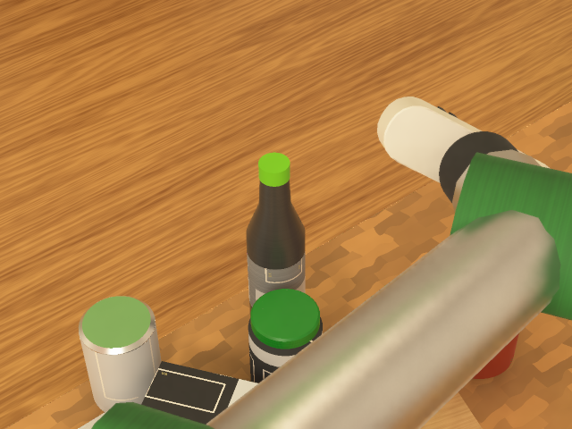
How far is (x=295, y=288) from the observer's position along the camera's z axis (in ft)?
3.504

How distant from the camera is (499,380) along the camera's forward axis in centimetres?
107.9

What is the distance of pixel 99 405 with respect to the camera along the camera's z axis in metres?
1.046

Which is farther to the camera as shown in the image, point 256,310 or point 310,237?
point 310,237

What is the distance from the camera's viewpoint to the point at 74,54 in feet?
8.420

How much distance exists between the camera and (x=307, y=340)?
0.989 m

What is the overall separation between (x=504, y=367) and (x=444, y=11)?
1.772m

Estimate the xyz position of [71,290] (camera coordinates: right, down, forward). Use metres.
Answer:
(-0.414, 0.148, 1.996)

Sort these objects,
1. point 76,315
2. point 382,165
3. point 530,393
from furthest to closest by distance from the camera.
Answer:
point 382,165 → point 76,315 → point 530,393

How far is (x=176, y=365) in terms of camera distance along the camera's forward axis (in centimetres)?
99.7

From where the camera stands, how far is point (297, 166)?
2.254 m

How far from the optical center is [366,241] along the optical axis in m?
1.227

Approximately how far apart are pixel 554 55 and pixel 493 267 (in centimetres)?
209.6

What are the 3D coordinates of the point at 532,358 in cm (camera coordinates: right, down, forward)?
(26.2, 15.4, 109.9)

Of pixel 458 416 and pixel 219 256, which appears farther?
pixel 219 256

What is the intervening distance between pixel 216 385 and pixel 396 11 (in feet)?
6.186

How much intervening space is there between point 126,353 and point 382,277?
13.41 inches
